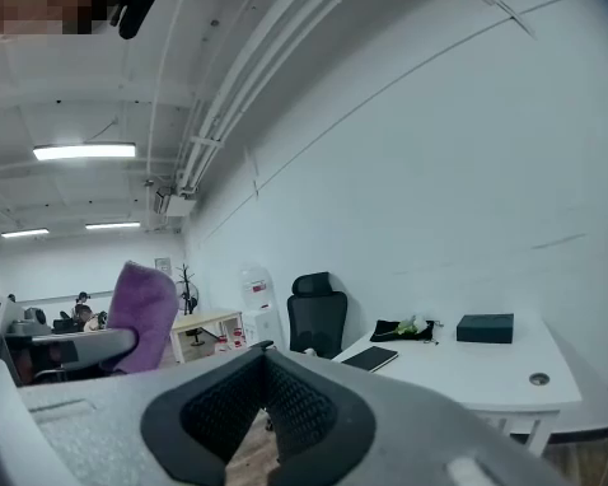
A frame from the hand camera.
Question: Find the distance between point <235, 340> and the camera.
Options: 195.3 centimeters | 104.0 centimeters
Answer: 195.3 centimeters

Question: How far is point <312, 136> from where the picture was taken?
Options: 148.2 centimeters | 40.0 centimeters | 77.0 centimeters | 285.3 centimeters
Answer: 148.2 centimeters

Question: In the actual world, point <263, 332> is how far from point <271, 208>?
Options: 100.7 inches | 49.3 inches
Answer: 49.3 inches

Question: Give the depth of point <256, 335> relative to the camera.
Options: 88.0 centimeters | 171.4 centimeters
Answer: 171.4 centimeters

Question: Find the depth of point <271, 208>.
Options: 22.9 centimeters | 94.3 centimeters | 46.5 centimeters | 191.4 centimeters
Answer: 191.4 centimeters

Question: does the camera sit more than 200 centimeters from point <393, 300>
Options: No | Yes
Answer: No

